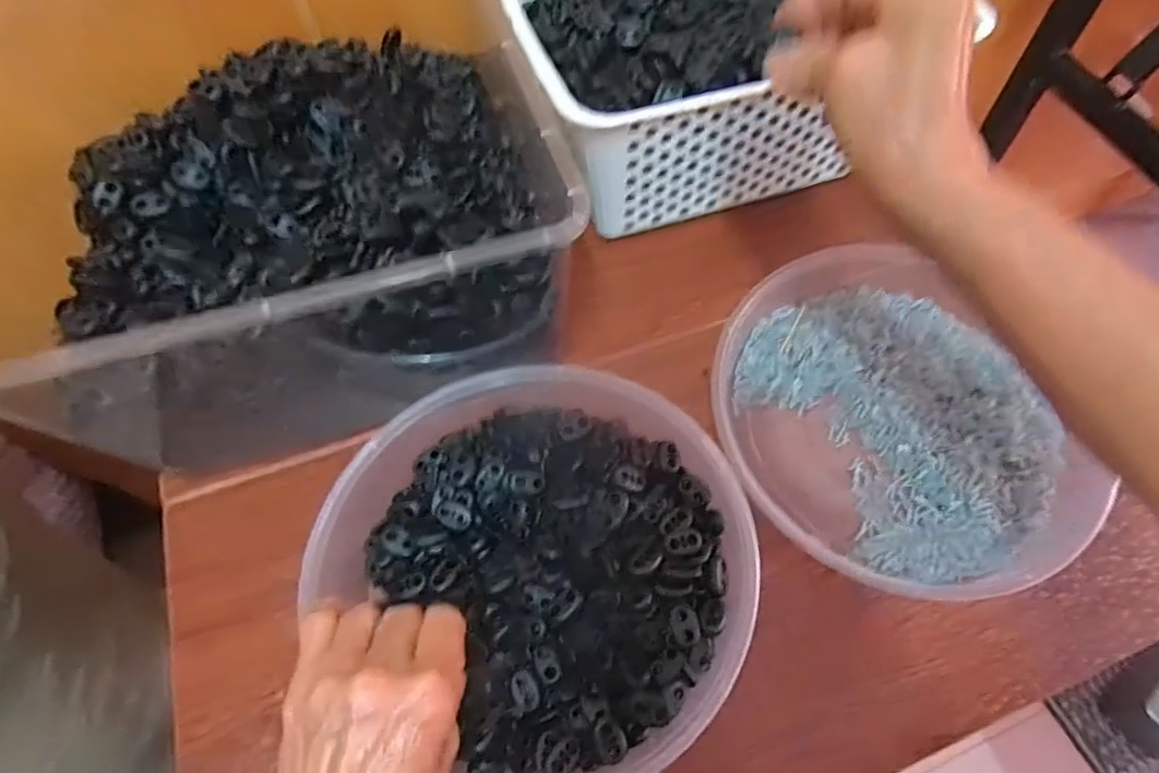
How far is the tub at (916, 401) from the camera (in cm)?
38.9
